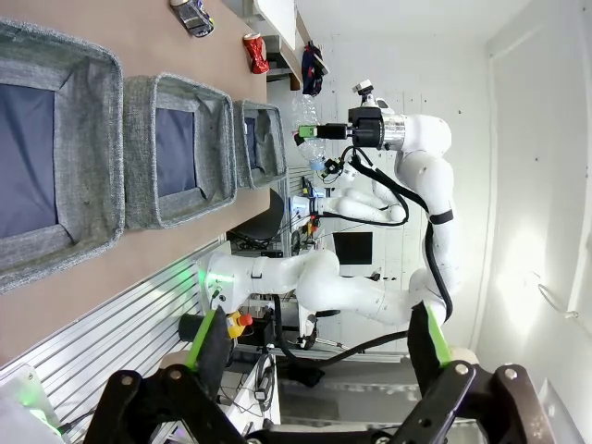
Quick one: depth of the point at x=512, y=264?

264.2 cm.

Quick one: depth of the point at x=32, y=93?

26.4 cm.

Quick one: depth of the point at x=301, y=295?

90.2 cm.

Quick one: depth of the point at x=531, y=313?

217.8 cm.

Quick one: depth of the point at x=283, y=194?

191.5 cm.

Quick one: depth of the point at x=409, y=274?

353.6 cm.

